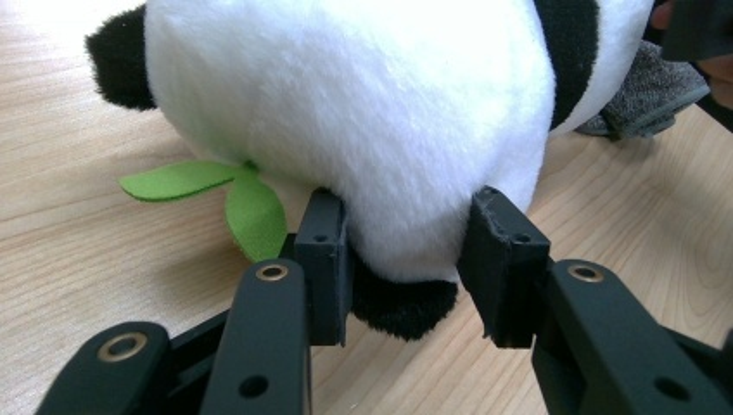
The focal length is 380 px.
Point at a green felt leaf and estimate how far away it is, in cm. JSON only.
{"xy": [254, 211], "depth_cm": 10.0}
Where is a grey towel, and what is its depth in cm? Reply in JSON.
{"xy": [662, 87], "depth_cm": 26.9}
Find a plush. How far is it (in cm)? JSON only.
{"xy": [393, 102], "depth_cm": 7.9}
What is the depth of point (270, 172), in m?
0.101
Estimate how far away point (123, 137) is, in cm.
15.5
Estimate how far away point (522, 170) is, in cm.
10.2
